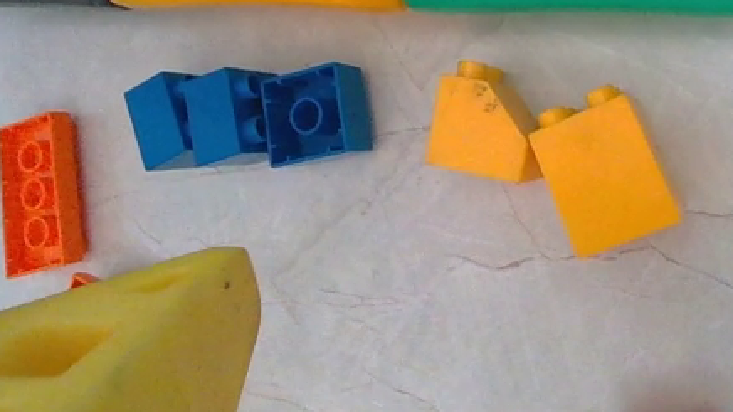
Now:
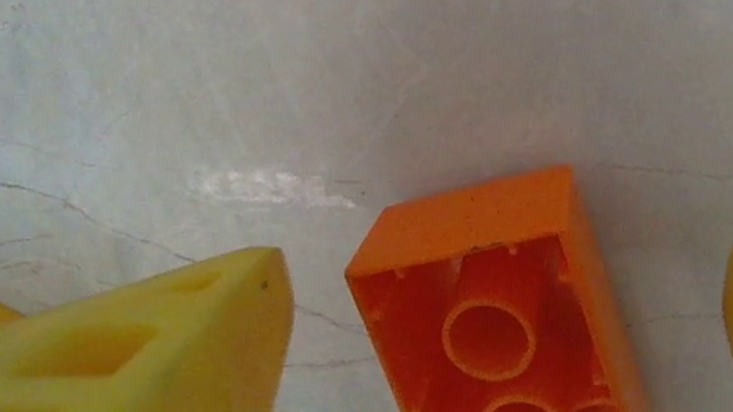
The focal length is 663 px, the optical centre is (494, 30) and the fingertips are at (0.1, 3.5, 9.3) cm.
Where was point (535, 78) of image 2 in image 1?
[700, 363]
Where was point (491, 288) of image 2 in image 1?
out of view
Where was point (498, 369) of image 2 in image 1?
out of view
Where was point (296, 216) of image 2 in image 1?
out of view
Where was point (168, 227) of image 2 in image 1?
out of view
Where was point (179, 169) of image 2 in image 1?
[499, 393]
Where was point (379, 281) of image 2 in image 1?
out of view
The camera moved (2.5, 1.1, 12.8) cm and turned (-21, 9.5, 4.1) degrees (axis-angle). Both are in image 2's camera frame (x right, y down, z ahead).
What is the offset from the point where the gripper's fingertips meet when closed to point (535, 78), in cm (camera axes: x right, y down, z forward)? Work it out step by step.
Same point in image 1: (700, 363)
Lens distortion: too large to triangulate
Depth by eye ≈ 10.3 cm
Right of the camera = (x − centre x) × depth / focal length = (535 − 494) × 10.3 / 663 = 0.6 cm
Down from the camera = (y − centre y) × depth / focal length = (78 − 30) × 10.3 / 663 = 0.7 cm
From the fingertips = (right, down, depth) − fingertips = (0.6, 0.7, 10.3) − (0.1, 3.5, 9.3) = (0.5, -2.8, 1.0) cm
Would the fingertips close on that exact spot? no
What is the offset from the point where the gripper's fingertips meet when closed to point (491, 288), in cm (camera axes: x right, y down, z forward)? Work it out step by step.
Same point in image 1: out of view, so can't triangulate
Depth by eye ≈ 9.0 cm
Right of the camera = (x − centre x) × depth / focal length = (491 − 494) × 9.0 / 663 = 0.0 cm
Down from the camera = (y − centre y) × depth / focal length = (288 − 30) × 9.0 / 663 = 3.5 cm
From the fingertips = (right, down, depth) − fingertips = (0.0, 3.5, 9.0) − (0.1, 3.5, 9.3) = (-0.1, 0.0, -0.3) cm
Would the fingertips close on that exact spot? yes
